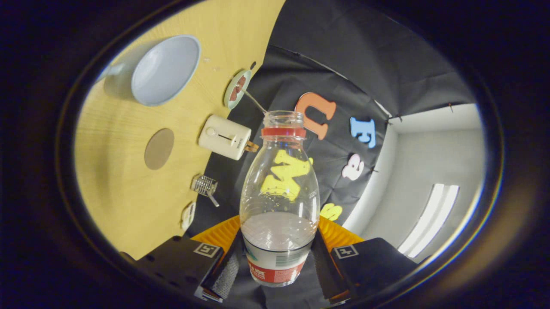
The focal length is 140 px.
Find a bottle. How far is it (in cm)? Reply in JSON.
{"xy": [279, 196], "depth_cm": 8.3}
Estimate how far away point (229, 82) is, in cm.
38.2
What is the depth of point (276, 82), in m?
0.757
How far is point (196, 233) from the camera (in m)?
0.772
